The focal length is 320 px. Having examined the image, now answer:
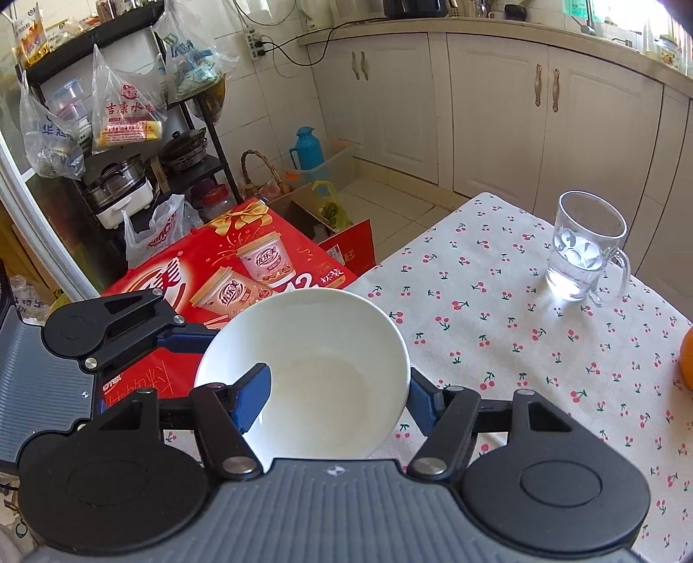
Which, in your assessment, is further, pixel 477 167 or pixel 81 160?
pixel 477 167

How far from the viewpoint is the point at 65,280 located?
606 millimetres

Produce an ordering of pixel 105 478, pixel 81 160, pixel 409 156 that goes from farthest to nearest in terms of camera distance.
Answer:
1. pixel 409 156
2. pixel 81 160
3. pixel 105 478

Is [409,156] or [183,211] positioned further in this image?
[409,156]

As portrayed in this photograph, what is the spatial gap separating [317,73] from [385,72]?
0.486 metres

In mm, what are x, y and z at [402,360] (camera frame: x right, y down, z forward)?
(28, 27, 133)

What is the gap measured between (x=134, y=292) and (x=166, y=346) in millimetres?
43

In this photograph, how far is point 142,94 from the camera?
75.0 cm

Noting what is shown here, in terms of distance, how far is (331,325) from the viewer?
16.3 cm

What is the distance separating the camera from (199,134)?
1.119 m

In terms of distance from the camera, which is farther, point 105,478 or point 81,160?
point 81,160

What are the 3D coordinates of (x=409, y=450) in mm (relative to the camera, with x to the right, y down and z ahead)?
(56, 119, 227)

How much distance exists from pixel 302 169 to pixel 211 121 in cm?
59.1

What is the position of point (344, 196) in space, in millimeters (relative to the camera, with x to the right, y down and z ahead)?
(39, -513, 1584)

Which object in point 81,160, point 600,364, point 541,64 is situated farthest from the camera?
point 81,160

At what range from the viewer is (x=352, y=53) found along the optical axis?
1138mm

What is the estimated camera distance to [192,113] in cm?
116.0

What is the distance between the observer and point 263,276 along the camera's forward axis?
0.435 metres

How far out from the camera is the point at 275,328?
16.7cm

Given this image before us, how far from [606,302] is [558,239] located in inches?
4.13

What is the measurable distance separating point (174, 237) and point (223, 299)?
68.7 cm

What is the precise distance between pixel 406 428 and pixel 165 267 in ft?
1.517

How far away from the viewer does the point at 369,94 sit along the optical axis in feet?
4.148
